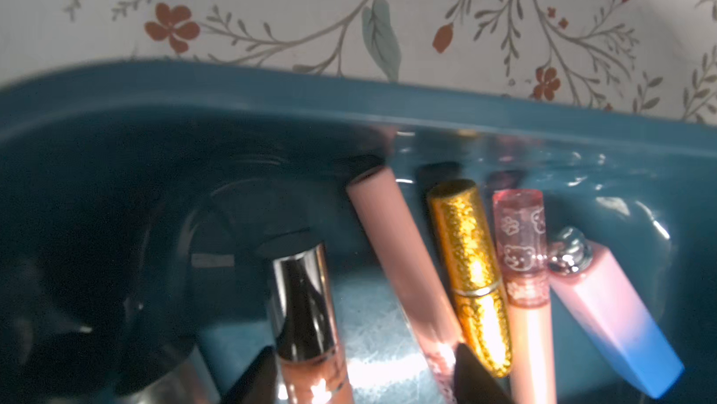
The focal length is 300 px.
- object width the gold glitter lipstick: 0.017 m
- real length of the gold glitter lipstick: 0.069 m
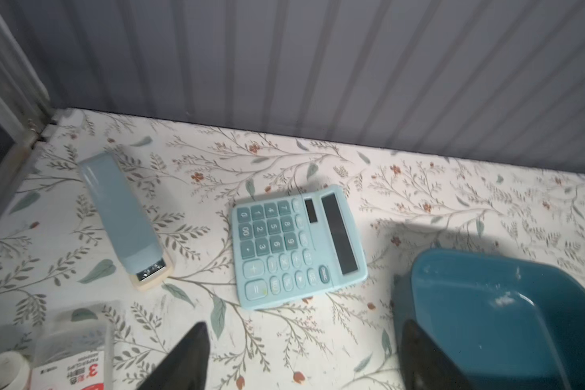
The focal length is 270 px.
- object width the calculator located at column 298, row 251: 0.146 m
